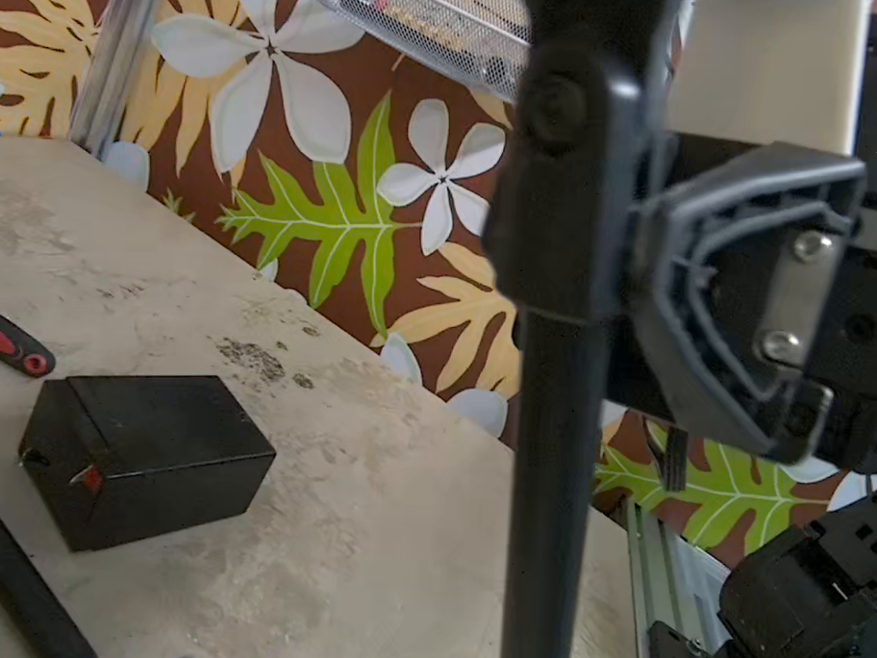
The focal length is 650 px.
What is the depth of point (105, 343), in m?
0.443
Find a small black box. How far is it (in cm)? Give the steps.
Location: (147, 453)
Edge pixels: (127, 376), (165, 532)
Span in the image = sqrt((165 - 127)**2 + (532 - 376)**2) = 161 px
True span ~ 7.9 cm
Depth = focal length * true span / span in the image = 650 * 7.9 / 161 = 31.9 cm
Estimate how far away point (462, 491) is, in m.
0.547
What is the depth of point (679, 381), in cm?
12.1
